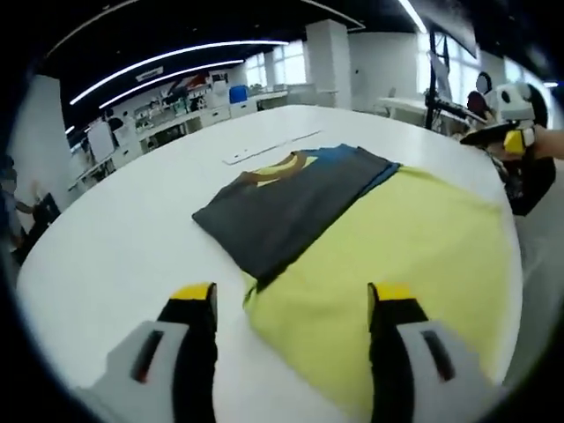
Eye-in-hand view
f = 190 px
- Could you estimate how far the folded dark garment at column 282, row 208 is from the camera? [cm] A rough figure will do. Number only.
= 24
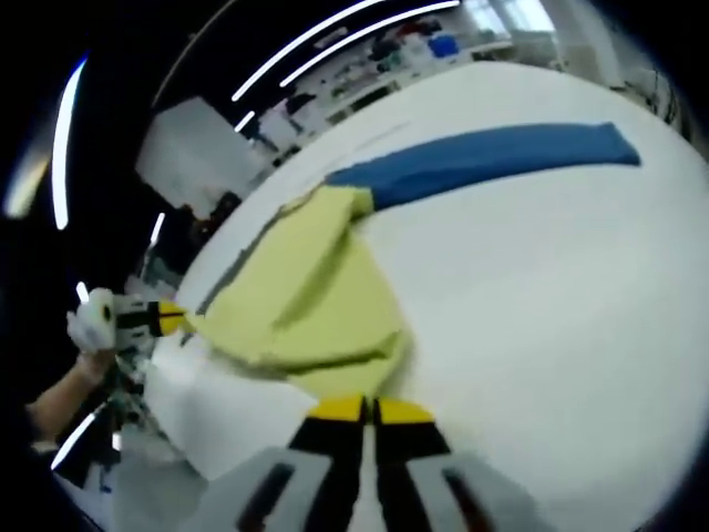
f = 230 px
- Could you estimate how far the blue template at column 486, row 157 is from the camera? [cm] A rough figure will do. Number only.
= 18
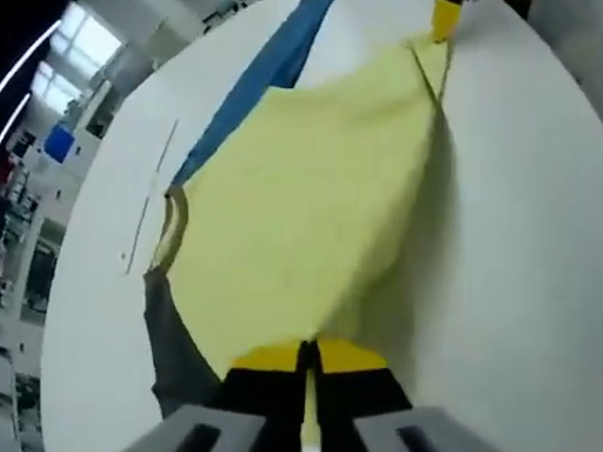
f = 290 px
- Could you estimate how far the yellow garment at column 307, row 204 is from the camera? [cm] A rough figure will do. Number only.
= 24
